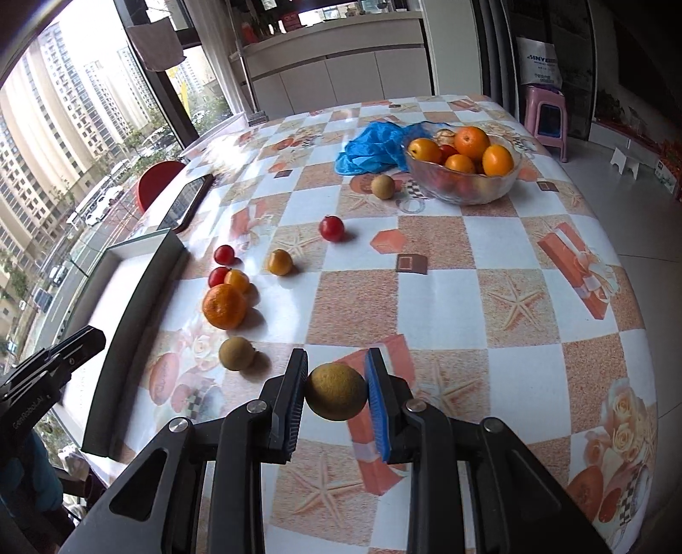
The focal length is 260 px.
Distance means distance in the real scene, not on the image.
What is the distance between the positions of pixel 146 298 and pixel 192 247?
9.3cm

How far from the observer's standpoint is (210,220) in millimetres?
331

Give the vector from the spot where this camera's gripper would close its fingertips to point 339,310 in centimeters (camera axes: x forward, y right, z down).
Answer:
(6.6, 0.2, -2.2)

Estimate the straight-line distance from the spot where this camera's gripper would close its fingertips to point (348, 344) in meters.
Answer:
0.050

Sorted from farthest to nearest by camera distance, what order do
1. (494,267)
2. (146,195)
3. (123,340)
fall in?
(146,195) → (123,340) → (494,267)

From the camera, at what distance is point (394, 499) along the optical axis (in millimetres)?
113

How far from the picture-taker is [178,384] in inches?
7.53

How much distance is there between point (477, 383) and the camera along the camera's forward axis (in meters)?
0.140

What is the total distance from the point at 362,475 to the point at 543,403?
0.403ft

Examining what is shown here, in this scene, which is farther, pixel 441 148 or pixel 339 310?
pixel 441 148

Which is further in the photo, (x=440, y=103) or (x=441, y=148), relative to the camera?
(x=440, y=103)

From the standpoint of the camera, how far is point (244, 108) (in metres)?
1.308

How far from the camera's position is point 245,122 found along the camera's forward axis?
102.6cm

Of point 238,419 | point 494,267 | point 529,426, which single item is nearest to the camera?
point 238,419

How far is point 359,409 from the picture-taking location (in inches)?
3.98

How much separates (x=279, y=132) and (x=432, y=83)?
1.231 m

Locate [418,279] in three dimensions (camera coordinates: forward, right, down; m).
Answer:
(0.195, 0.064, -0.009)

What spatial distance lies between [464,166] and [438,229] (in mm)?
75

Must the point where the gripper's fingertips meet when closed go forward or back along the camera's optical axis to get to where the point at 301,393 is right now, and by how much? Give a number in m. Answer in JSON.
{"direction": "back", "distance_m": 0.031}

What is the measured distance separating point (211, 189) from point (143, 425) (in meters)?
0.383

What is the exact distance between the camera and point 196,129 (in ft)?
3.801

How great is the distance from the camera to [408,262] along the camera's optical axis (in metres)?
0.205

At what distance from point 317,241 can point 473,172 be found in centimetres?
17.1

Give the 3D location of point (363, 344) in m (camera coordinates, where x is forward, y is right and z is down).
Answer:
(0.176, 0.020, 0.036)

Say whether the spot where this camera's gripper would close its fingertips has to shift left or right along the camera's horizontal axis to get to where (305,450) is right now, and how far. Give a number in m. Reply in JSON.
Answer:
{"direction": "left", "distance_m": 0.019}

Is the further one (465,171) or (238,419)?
(465,171)

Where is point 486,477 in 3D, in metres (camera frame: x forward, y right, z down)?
(0.047, 0.040, 0.049)
